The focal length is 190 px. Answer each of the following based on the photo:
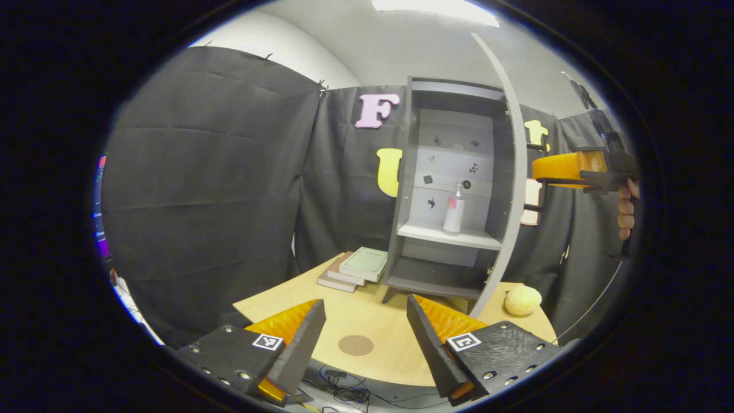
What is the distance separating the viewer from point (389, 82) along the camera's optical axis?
2361mm

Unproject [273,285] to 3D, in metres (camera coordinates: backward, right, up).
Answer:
(-1.020, -0.621, -0.582)

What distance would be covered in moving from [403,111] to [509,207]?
0.947 m

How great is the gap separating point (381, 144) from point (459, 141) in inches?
19.25

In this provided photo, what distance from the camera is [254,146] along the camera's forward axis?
0.860 meters

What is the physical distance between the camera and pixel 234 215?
81.1 cm

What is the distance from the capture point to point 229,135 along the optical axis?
711mm

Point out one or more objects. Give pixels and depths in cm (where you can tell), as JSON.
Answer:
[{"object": "grey cabinet", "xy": [444, 189], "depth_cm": 78.7}, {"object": "white bottle", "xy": [453, 213], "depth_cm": 59.1}, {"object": "light wooden desk", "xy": [367, 321], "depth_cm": 52.8}, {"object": "yellow sponge-like ball", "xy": [522, 300]}, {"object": "round brown coaster", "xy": [355, 344], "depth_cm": 40.6}]

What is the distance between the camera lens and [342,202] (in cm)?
114.5

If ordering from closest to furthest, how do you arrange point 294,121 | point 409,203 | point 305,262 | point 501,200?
1. point 501,200
2. point 409,203
3. point 294,121
4. point 305,262

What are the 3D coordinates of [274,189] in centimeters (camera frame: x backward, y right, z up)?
(-101.8, -55.8, 14.0)

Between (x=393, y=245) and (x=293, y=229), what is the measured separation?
0.805m

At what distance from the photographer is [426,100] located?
0.633 metres

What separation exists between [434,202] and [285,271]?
1.050 meters

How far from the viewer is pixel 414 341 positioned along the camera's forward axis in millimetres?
426

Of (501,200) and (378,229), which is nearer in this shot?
(501,200)

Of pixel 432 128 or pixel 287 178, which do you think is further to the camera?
pixel 287 178

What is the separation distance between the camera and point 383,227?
3.504 ft
